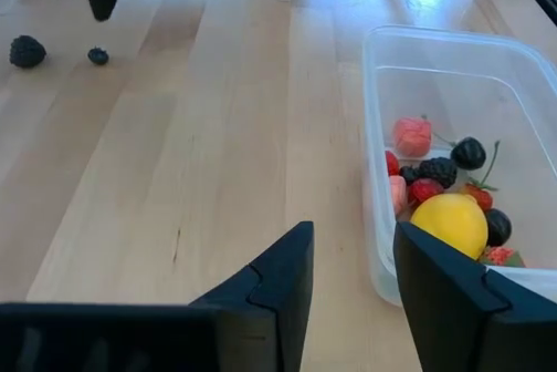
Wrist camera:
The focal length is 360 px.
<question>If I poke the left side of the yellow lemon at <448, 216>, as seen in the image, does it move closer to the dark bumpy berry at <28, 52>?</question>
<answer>no</answer>
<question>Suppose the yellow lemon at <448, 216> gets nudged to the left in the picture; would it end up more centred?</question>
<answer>yes</answer>
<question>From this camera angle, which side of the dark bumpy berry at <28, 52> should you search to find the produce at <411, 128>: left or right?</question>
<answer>right</answer>
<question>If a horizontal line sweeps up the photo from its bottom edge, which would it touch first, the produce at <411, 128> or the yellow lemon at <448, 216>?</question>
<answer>the yellow lemon</answer>
